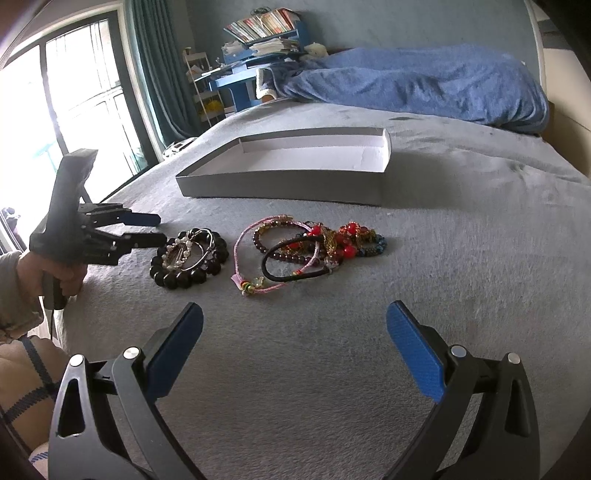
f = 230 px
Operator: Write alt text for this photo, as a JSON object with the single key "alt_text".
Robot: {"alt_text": "Beaded bracelets and a shallow open box on a grey surface, with gripper jaws in the foreground and a hand holding a gripper tool at the left."}
Operator: I'm trying to figure out if the blue duvet located at <425, 81> or the spot at pixel <148, 79> is closer to the camera. Which?
Robot: blue duvet located at <425, 81>
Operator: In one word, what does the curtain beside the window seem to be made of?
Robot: Fabric
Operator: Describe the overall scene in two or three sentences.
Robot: Two sets of dark gripper jaws with blue pads reach over a grey surface where several bracelets lie in front of a shallow open box. A person at the left holds another dark gripper tool by its handle. Behind are a bright window with a curtain, a blue desk with a stack of books, and a rumpled blue cover.
Operator: Which is closest to the camera between the spot at pixel <142, 74> and the spot at pixel <266, 123>?
Robot: spot at pixel <266, 123>
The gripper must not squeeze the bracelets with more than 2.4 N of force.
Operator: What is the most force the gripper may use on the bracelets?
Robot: 2.4 N at most
